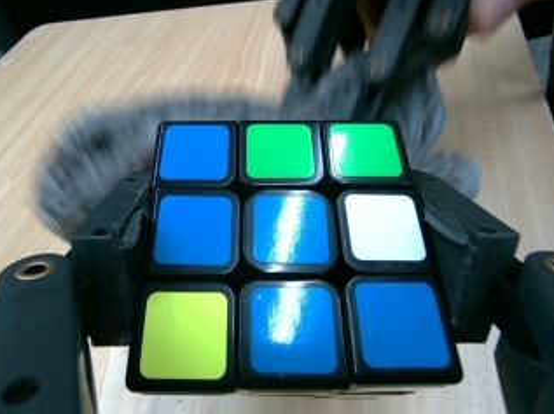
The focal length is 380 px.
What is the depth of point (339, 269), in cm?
8.1
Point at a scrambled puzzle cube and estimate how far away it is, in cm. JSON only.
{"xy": [290, 303], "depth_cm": 7.5}
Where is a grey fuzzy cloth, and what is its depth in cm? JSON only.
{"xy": [103, 147], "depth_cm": 9.3}
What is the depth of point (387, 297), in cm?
7.5
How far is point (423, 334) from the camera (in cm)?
7.1
